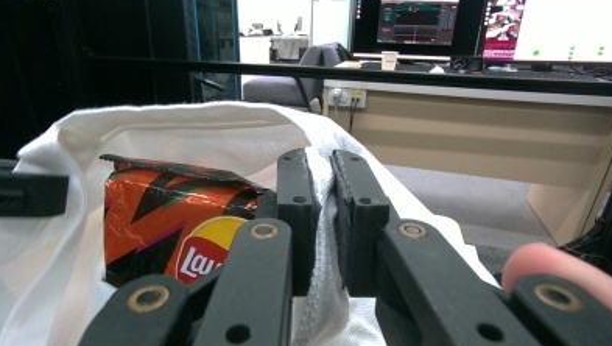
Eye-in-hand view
- the packet at (165, 222) distance from viewpoint: 0.5ft.
- pixel (580, 164) depth value: 4.8ft.
- pixel (388, 136) distance from the packet at (165, 222): 5.0ft.
